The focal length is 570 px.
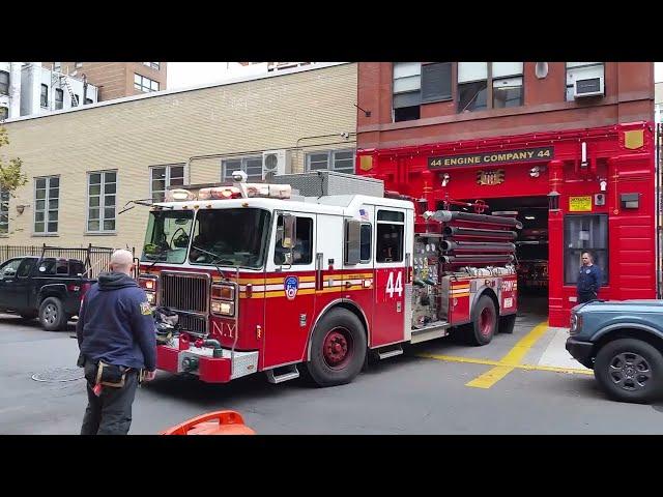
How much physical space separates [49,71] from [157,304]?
159ft

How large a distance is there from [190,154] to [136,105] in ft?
11.1

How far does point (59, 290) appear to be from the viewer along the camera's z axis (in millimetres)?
12555

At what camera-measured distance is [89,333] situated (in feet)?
14.1

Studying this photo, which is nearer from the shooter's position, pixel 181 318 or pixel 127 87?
pixel 181 318

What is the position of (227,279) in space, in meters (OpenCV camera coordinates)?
(-1.21, 0.36, 6.63)

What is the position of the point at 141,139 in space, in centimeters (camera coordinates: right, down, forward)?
(-706, -406, 2116)

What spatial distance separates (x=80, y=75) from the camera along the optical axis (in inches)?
2057

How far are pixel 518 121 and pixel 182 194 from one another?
381 inches

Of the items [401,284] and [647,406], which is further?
[401,284]

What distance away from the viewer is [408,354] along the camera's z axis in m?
10.2

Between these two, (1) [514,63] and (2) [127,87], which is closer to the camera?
(1) [514,63]

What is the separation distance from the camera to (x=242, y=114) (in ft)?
61.7

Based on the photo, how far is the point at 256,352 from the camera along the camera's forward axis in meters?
6.55

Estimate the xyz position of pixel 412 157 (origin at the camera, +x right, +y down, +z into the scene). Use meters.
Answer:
(2.24, -2.50, 15.70)

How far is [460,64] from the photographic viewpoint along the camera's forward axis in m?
15.2

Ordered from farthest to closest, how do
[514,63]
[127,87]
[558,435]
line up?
[127,87] > [514,63] > [558,435]

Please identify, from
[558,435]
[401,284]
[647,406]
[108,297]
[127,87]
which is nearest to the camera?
[108,297]

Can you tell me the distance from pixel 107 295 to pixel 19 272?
10518mm

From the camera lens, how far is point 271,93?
59.9 ft

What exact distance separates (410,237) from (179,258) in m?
3.65

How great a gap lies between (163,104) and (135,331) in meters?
17.9

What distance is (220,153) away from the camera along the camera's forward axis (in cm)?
1923
